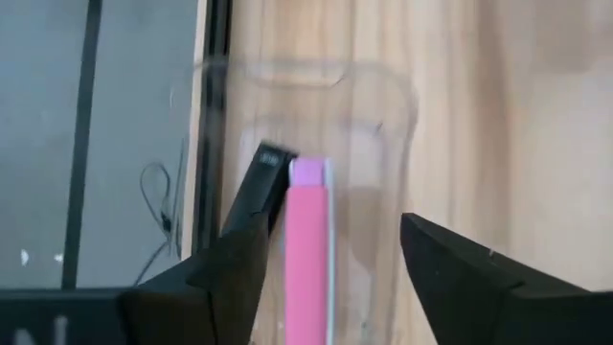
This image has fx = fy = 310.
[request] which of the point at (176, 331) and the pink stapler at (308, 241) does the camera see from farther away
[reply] the pink stapler at (308, 241)
